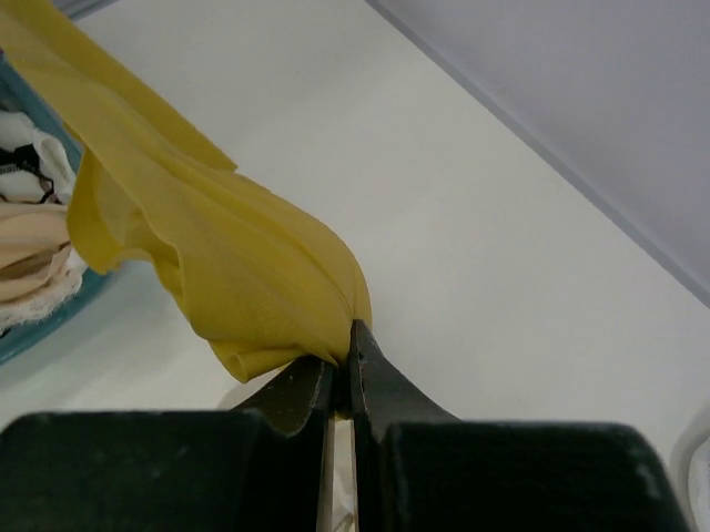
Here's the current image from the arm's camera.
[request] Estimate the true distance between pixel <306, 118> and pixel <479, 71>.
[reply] 0.254 m
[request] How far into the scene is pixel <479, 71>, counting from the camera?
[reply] 0.602 m
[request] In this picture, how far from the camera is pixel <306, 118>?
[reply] 0.553 m
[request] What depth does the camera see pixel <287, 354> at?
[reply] 0.111 m
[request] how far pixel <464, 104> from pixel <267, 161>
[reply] 0.284 m
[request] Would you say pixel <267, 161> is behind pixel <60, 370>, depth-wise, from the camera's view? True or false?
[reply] true
